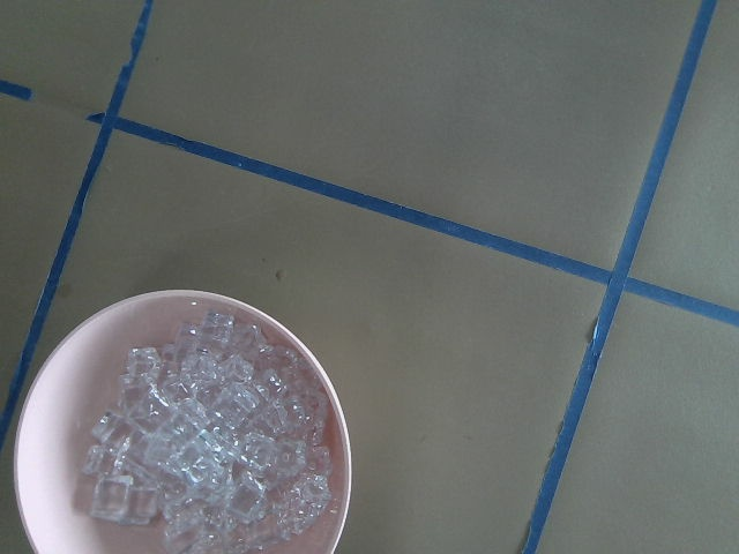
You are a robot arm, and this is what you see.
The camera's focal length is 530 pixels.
measured depth of point x=538, y=219 = 38.4cm
lens-to-point x=502, y=390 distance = 38.1cm
lens-to-point x=42, y=111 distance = 42.8cm
point x=700, y=57 depth estimate = 37.7cm
point x=184, y=151 distance from lens = 41.4cm
point x=427, y=79 depth from viewpoint = 39.7cm
